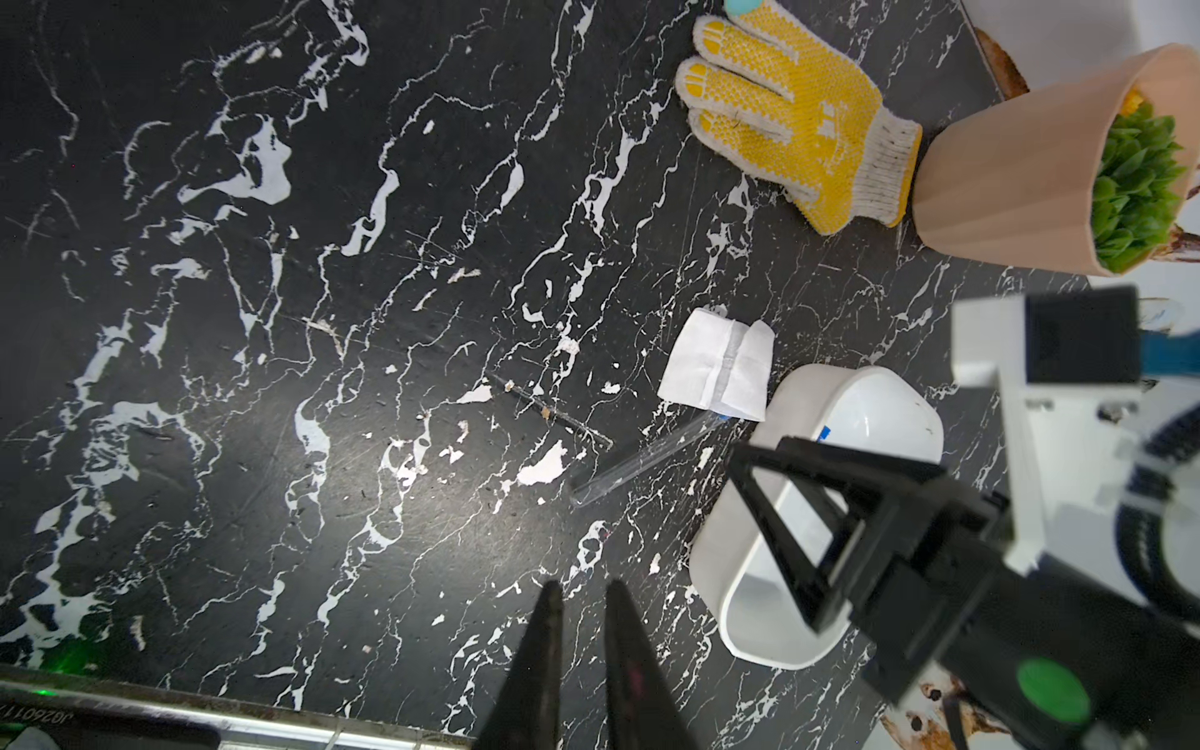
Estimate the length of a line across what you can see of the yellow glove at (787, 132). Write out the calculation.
True span ~ 11.1 cm
Endpoints: (754, 175), (848, 58)
Apparent span = sqrt((848 - 754)**2 + (175 - 58)**2) = 150 px
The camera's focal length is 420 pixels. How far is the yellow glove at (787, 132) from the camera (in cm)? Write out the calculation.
Distance = focal length * true span / apparent span = 420 * 11.1 / 150 = 31.1 cm
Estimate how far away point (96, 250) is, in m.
0.201
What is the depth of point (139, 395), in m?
0.219
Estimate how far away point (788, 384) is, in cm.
36.6
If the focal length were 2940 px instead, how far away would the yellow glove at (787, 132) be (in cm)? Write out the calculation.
Distance = focal length * true span / apparent span = 2940 * 11.1 / 150 = 217.6 cm
